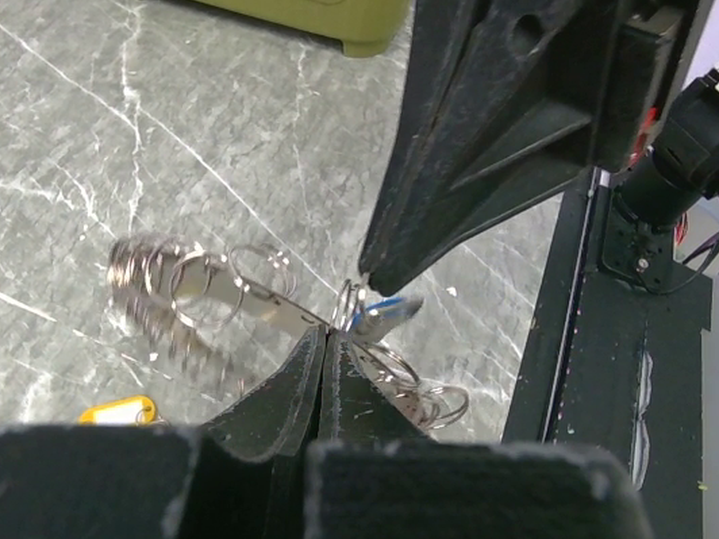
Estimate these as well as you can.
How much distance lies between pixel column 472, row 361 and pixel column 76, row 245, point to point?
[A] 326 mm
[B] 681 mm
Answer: [A]
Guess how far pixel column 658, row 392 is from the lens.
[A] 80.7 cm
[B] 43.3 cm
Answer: [B]
